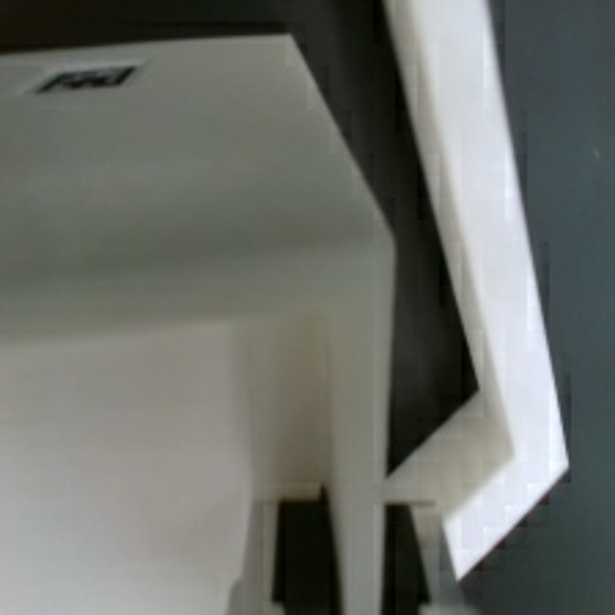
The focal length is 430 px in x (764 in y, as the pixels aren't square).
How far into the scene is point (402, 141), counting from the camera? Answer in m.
approx. 0.170 m
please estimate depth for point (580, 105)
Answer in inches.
approx. 7.0 in
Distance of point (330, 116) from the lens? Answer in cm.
approx. 16.3 cm
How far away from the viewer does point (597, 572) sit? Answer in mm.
approx. 242 mm
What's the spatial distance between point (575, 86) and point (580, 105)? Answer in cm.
approx. 0.6 cm
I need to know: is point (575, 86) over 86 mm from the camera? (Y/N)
Y
